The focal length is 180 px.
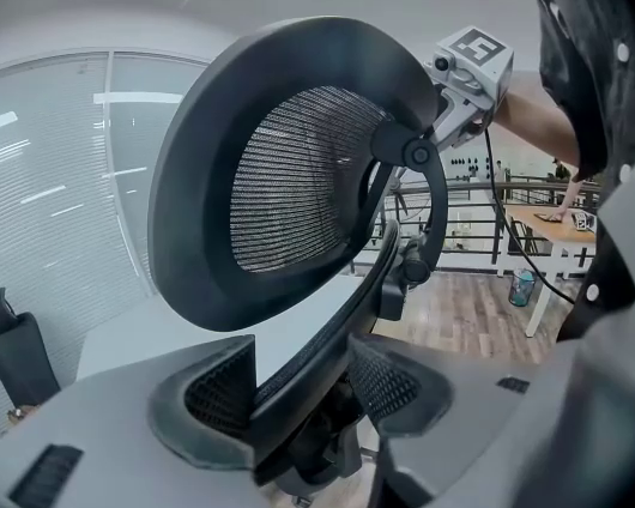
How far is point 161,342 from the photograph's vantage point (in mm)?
443

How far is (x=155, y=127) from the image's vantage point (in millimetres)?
677

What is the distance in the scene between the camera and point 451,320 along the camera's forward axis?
46.52 inches

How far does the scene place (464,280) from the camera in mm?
1563

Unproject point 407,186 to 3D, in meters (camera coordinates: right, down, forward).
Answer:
(0.929, -0.681, 1.679)

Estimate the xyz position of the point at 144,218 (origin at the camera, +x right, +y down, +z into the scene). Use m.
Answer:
(-0.938, -0.186, 0.726)

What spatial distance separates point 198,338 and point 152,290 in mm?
637

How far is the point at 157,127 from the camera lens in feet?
2.26

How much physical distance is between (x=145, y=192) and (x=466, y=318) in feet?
7.52

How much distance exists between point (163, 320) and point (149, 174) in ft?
2.63

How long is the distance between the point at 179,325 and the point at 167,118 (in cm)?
119.1

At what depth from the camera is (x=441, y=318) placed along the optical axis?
1.23 m

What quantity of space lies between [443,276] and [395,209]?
0.90 m

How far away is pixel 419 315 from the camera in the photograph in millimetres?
1330

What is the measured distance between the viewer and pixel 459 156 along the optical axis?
5.37 m

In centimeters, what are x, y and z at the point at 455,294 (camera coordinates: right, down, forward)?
(126.9, 37.4, 143.5)

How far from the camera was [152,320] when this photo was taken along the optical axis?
56.0 cm
